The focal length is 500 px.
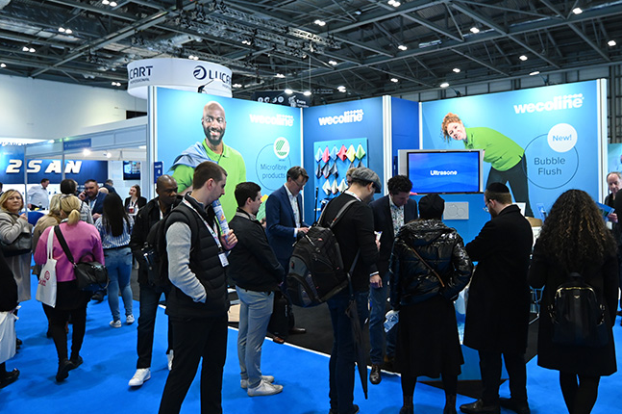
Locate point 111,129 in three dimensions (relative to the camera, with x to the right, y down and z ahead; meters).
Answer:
(-3.75, -1.49, 9.80)

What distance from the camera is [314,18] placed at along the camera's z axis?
40.3ft

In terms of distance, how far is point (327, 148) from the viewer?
27.3ft

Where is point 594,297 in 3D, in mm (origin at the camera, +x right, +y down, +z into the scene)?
(1410, 447, 2366)

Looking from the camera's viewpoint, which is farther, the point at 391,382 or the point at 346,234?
the point at 391,382

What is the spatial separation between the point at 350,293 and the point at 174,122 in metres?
5.25

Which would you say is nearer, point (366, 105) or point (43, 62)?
point (366, 105)

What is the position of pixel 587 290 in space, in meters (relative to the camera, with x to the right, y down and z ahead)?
(1.38, 0.41, 2.37)

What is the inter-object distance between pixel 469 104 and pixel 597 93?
5.93 feet

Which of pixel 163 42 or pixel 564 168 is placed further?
pixel 163 42

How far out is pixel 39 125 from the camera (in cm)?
1762

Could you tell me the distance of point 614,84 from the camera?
16176 millimetres

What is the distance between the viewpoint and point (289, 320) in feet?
12.6

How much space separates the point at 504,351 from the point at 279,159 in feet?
20.0

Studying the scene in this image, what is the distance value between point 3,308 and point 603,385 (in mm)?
4043

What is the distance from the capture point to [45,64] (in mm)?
15679

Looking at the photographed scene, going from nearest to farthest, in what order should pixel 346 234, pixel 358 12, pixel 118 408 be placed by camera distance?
pixel 346 234
pixel 118 408
pixel 358 12

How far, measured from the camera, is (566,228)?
7.96ft

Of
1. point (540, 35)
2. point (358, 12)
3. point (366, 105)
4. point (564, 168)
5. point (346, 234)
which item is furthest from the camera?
point (540, 35)

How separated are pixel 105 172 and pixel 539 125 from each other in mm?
12100

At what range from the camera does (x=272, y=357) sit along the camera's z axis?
4135 millimetres

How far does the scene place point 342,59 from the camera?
1494 centimetres

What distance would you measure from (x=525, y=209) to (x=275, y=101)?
20.7ft
